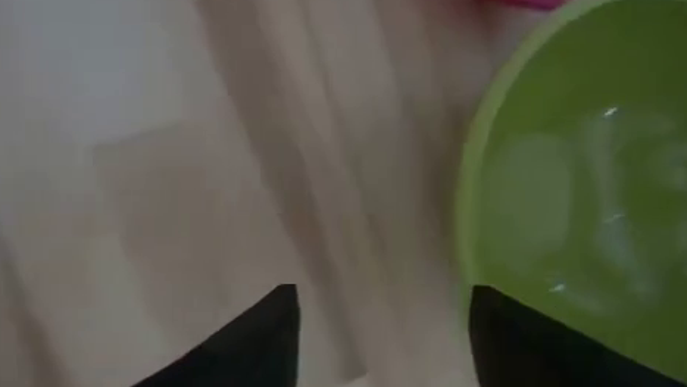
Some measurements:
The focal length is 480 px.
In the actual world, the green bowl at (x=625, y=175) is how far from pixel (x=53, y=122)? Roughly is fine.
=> About 301 mm
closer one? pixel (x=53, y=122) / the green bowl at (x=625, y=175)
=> Pixel (x=53, y=122)
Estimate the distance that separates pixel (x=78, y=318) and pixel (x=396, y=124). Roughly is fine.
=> About 181 mm
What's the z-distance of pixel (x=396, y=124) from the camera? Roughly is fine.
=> About 254 mm
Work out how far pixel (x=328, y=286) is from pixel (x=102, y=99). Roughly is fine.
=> About 139 mm
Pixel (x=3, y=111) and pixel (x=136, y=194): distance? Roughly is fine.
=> About 64 mm
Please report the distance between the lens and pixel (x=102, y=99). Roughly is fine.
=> About 214 mm
